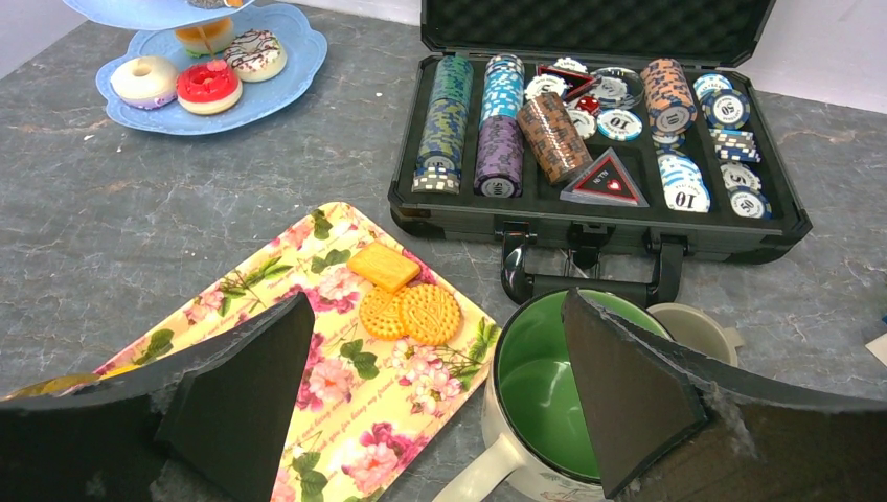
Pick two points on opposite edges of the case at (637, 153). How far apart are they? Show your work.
Real size ~ 33.0 cm
Edge pixels: (401, 153), (778, 153)
Apparent size = 778 - 401 = 377 px
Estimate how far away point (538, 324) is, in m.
0.28
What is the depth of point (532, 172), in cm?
38.4
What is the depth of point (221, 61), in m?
0.51
